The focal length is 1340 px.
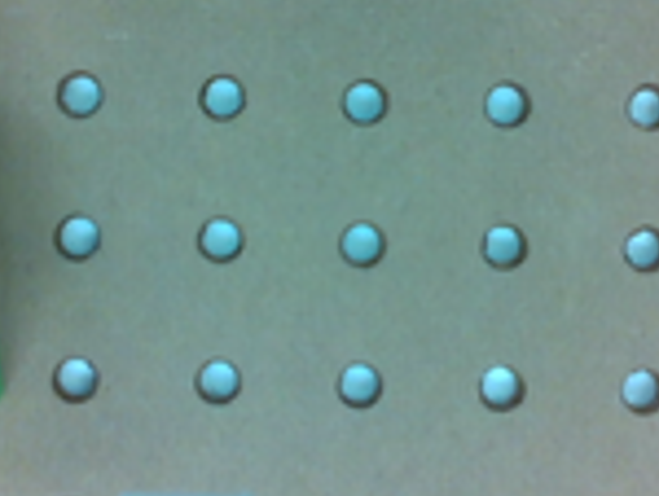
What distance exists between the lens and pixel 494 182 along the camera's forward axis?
0.240 meters

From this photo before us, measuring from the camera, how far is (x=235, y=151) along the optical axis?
9.41 inches

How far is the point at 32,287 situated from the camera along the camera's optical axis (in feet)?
0.788

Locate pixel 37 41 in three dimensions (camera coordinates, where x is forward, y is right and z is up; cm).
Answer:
(23.8, -5.2, 3.7)

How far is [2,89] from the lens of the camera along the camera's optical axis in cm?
23.8

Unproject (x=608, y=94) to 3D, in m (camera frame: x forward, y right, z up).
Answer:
(0.239, 0.050, 0.027)

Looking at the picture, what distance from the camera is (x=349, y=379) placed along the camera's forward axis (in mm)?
243

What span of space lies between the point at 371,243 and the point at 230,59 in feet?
0.136

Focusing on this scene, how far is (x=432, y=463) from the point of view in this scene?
9.55 inches

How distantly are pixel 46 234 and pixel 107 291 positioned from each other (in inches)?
0.59

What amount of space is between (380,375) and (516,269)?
3.1 centimetres

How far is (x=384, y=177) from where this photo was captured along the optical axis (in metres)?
0.240

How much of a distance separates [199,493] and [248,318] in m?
0.033

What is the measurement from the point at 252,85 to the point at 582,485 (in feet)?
0.303

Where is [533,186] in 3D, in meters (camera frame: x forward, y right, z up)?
(0.240, 0.036, 0.011)

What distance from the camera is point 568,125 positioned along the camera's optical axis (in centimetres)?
23.9

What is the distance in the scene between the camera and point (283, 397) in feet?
0.793
